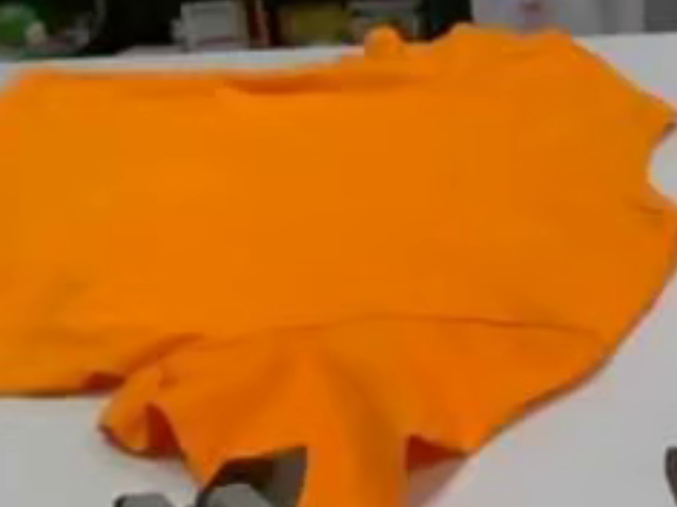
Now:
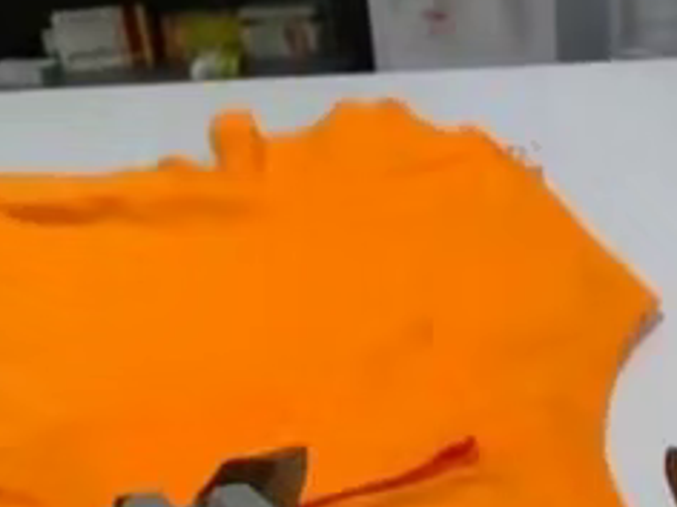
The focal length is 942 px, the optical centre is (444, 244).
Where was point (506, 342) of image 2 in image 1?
[605, 213]
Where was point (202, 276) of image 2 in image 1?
[374, 174]
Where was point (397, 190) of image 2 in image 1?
[518, 120]
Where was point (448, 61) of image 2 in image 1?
hidden
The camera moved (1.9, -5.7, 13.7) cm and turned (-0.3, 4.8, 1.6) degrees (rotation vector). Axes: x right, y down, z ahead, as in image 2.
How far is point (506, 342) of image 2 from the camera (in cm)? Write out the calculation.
In image 1: (605, 213)
Lens distortion: small
Without the rotation = (605, 213) rotated by (0.3, -4.8, -1.6) degrees = (524, 205)
Disparity in y = 205 - 342 = -137 px
Pixels from centre = 205 - 244 = -39 px
Depth = (focal length * move down - pixels from centre * move ahead) / disparity = (942 * (-5.7) - (-39) * 13.7) / (-137) = (-5369.4 - (-534.3)) / (-137) = -4835.1 / (-137) = 35.3 cm
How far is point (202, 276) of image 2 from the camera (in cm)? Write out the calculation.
In image 1: (374, 174)
Lens distortion: small
Without the rotation = (374, 174) rotated by (0.3, -4.8, -1.6) degrees = (292, 171)
Disparity in y = 171 - 276 = -105 px
Pixels from centre = 171 - 244 = -73 px
Depth = (focal length * move down - pixels from centre * move ahead) / disparity = (942 * (-5.7) - (-73) * 13.7) / (-105) = (-5369.4 - (-1000.1)) / (-105) = -4369.3 / (-105) = 41.6 cm
